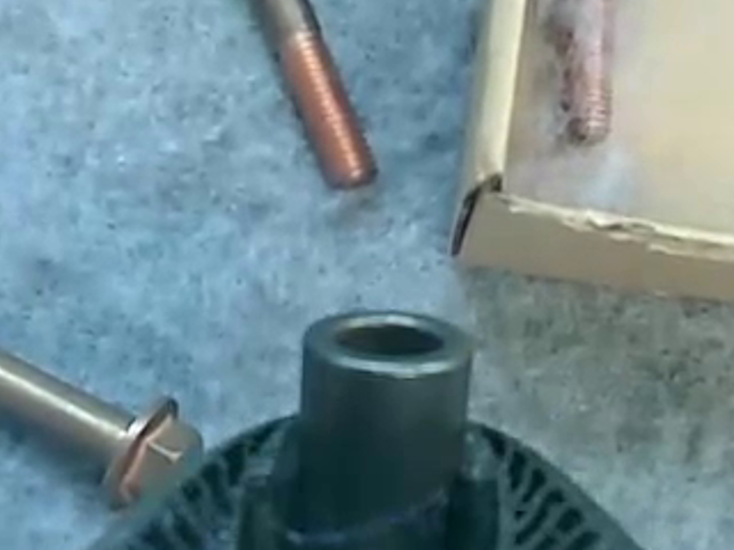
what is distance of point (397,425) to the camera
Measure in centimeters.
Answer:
approx. 11.1 cm
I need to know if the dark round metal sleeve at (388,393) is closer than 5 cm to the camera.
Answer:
no
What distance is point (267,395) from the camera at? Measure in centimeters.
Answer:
approx. 18.7 cm
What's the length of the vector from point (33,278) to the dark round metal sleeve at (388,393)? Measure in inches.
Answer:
approx. 4.1 in
